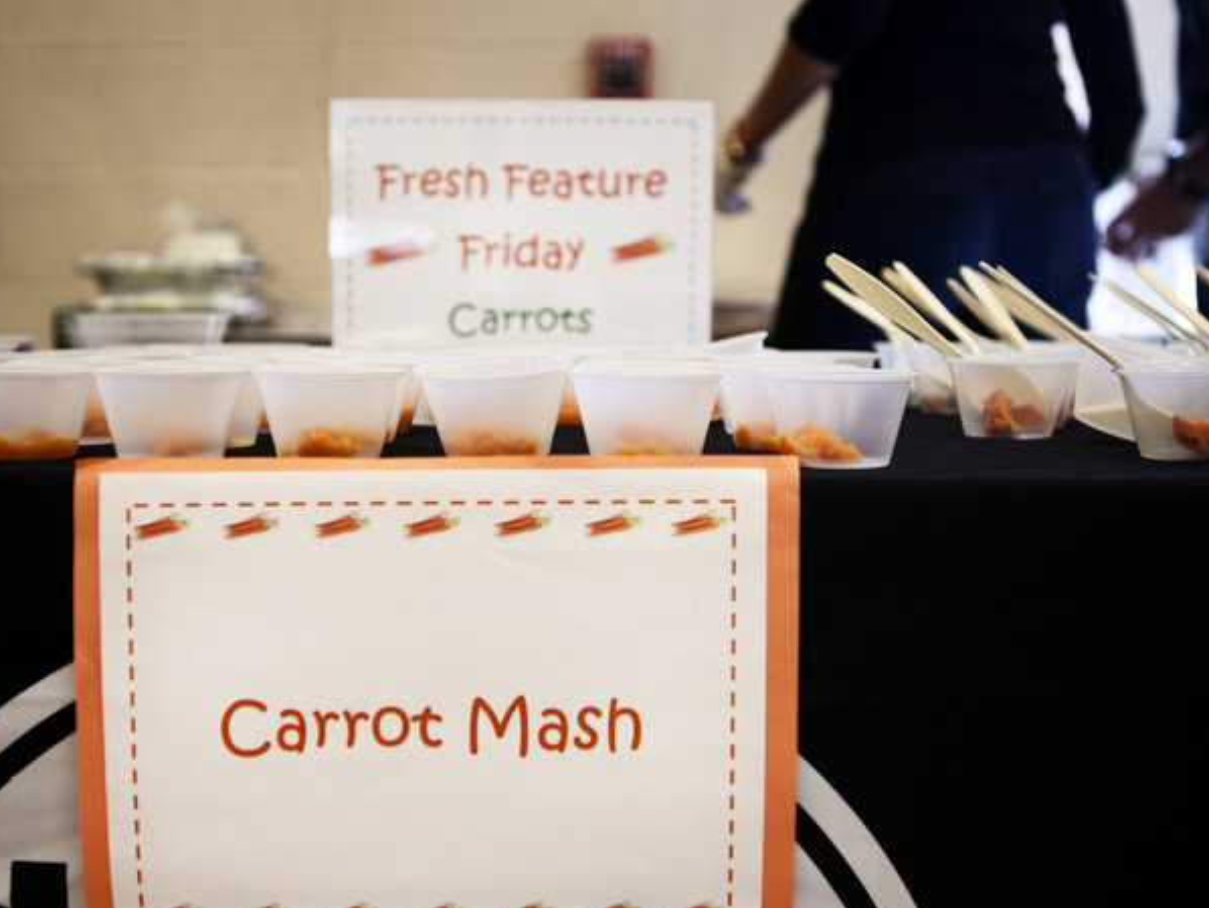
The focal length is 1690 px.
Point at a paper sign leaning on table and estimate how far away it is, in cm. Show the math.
Location: (439, 712)
Edges: (81, 712), (791, 712)
Size in pixels = 791 − 81 = 710 px
Real size ≈ 30.3 cm
Distance = focal length × real size / size in pixels = 1690 × 30.3 / 710 = 72.1 cm
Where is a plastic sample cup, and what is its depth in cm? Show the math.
Location: (494, 403)
Edges: (425, 401), (559, 405)
Size in pixels = √((559 − 425)² + (405 − 401)²) = 134 px
Real size ≈ 5.9 cm
Distance = focal length × real size / size in pixels = 1690 × 5.9 / 134 = 74.4 cm
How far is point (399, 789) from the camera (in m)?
0.72
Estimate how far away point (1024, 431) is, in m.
0.85
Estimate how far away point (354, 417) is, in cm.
75.8
